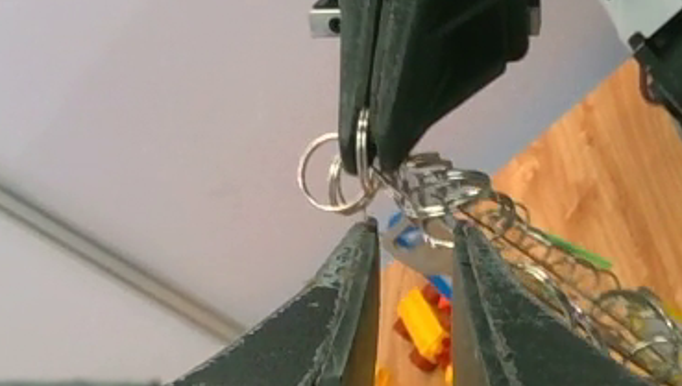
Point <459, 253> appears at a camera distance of 0.13 meters.
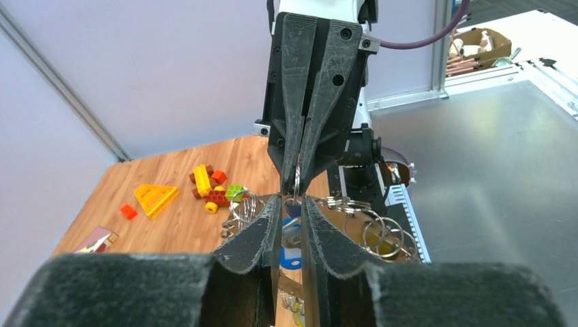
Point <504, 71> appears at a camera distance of 0.79 meters.
